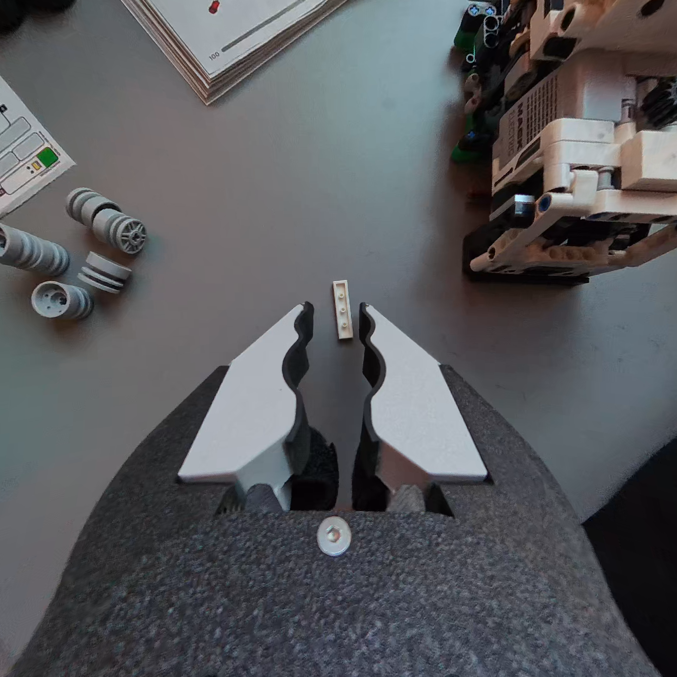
How far apart, point to point, are point (36, 145) and the small white three-stud plate @ (342, 310) in m?
0.186 metres.
Report the depth value at the sticker sheet @ (25, 153). Give it in m.
0.152 metres.
Would the open instruction booklet @ (234, 36) be more than 0.1 metres from the camera in this shot? Reply YES or NO.
YES.
What's the depth to the small white three-stud plate @ (342, 310) in m?
0.157 metres.
Let me know the depth of point (36, 145). Give it in m.
0.152 metres.
The sticker sheet @ (25, 153) is how far from the open instruction booklet @ (234, 36) in m?
0.128 metres.
Going by depth from the camera, is point (407, 356) the nearer one relative to point (579, 504)? Reply YES or NO.
YES.
camera to point (93, 168) distance pls
Give it in m.
0.153 metres.
